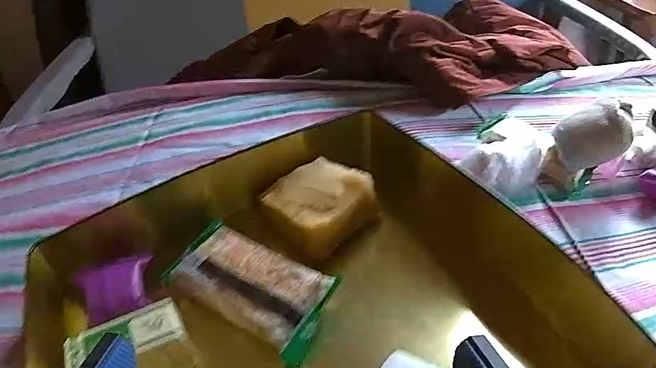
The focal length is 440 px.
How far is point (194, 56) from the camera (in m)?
0.948
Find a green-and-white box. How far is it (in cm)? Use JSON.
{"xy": [154, 344], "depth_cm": 21.8}
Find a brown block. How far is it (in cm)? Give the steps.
Position in the image: (321, 202)
Opposite edges: (279, 235), (366, 172)
Size in the image = sqrt((366 - 279)^2 + (235 - 172)^2) = 107 px
True size: about 7.2 cm
Depth = focal length * true size / size in the image = 440 * 7.2 / 107 = 29.6 cm
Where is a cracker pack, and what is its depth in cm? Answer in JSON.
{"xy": [253, 284], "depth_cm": 25.5}
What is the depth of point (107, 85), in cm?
97.3
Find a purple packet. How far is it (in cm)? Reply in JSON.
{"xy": [112, 287], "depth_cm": 25.4}
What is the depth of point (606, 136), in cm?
26.9
